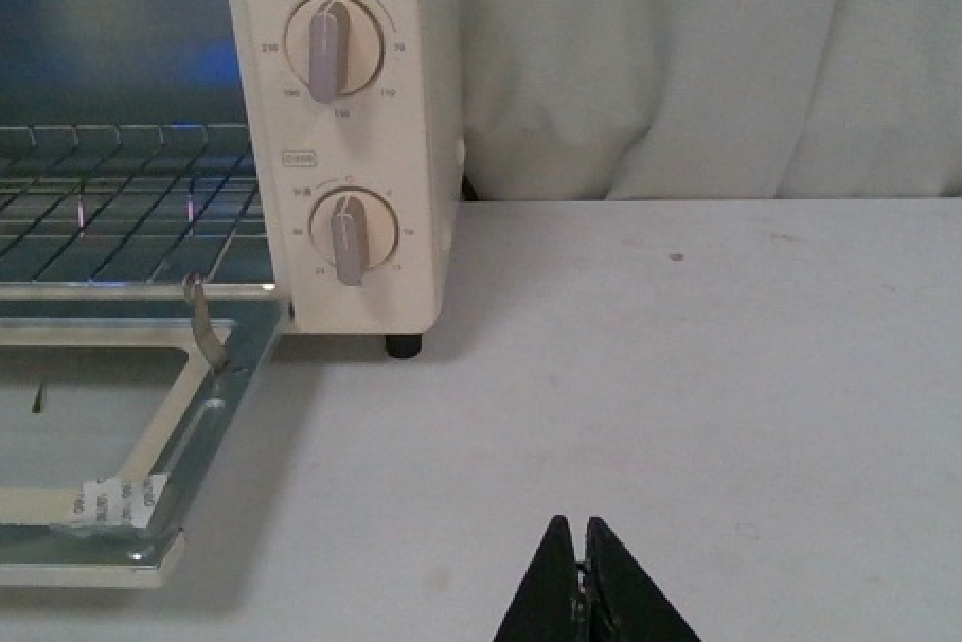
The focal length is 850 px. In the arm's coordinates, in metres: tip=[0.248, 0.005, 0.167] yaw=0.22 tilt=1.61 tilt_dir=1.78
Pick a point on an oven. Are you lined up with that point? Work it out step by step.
Oven: at (369, 83)
Where the gripper would land if lowered vertically: below the picture
Offset right in the picture: about -0.051 m
Offset up in the picture: about 0.249 m
Picture right, in the arm's axes = (cos(yaw), sin(yaw)) = (cos(0.22), sin(0.22)) = (0.976, 0.218)
Picture up, in the arm's axes = (-sin(yaw), cos(yaw)) = (-0.218, 0.976)
Move = offset right * picture right + offset up * picture up = -0.051 * (0.976, 0.218) + 0.249 * (-0.218, 0.976) = (-0.104, 0.232) m
Target = tip + move = (0.248, 0.005) + (-0.104, 0.232) = (0.144, 0.237) m
Distance to move = sqrt((-0.104)^2 + 0.232^2) = 0.254 m
Lined up (within 0.02 m)? 0.254 >= 0.02, so no
